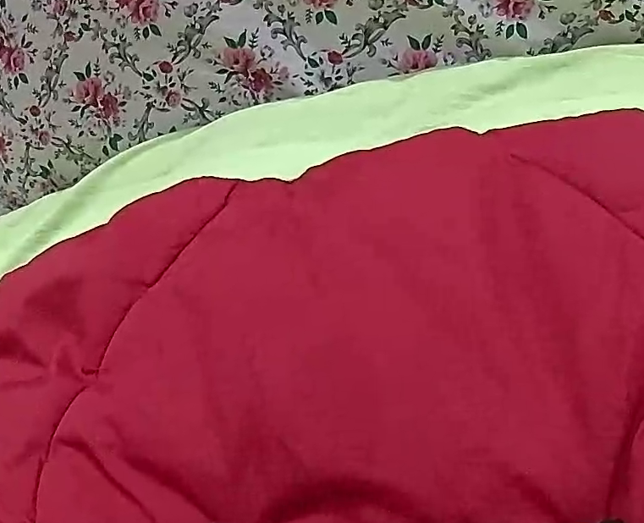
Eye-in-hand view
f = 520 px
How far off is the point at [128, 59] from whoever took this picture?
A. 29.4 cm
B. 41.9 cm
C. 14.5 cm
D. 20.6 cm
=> B. 41.9 cm
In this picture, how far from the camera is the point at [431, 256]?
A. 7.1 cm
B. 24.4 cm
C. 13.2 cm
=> C. 13.2 cm
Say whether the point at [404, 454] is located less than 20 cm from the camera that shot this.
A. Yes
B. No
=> A. Yes
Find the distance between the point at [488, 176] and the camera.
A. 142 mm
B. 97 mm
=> A. 142 mm
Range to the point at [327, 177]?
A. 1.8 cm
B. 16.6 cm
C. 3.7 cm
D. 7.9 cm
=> B. 16.6 cm
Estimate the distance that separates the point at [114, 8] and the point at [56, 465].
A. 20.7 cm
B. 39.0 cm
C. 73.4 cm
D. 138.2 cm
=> B. 39.0 cm
